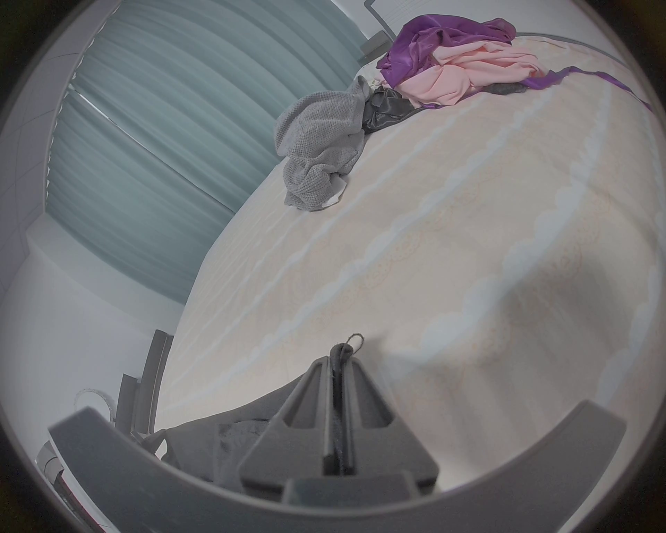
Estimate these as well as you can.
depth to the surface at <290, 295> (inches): 7
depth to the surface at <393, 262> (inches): 5
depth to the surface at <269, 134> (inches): 43
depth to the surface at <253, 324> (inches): 8
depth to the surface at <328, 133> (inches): 9
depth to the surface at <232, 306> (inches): 11
